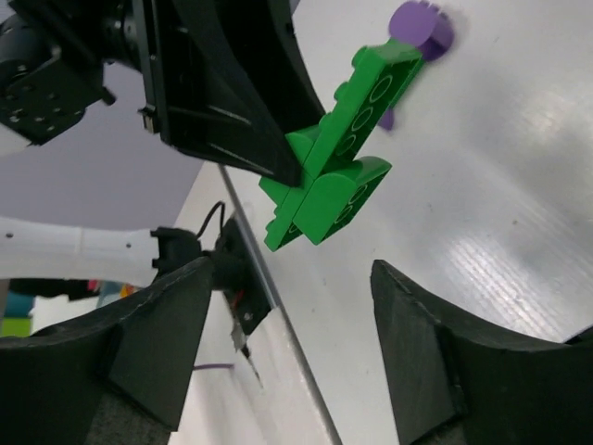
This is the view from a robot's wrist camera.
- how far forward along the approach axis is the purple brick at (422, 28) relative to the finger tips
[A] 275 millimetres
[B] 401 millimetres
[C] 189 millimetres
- A
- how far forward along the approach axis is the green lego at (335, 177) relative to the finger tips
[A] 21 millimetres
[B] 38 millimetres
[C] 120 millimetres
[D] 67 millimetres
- B
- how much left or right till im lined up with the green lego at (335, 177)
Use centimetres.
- 1.9 centimetres to the right
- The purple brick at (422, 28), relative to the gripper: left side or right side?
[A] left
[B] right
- B
